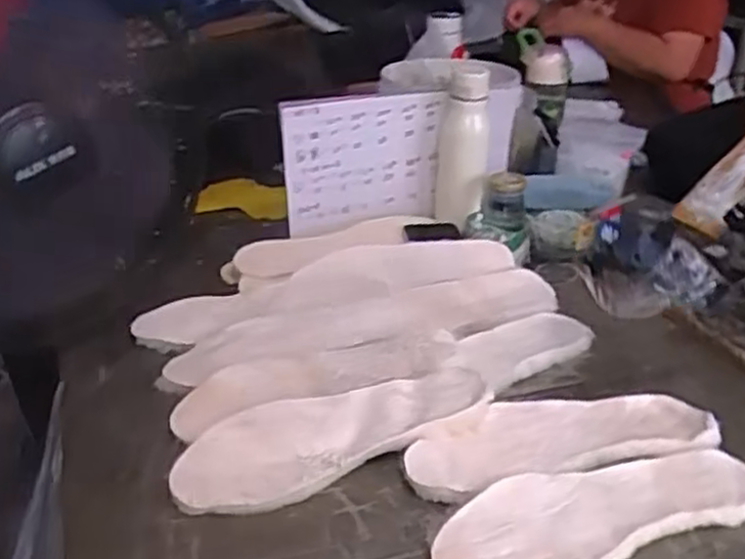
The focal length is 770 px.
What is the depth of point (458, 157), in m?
0.986
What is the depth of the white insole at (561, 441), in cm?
68.4
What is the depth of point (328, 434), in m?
0.650
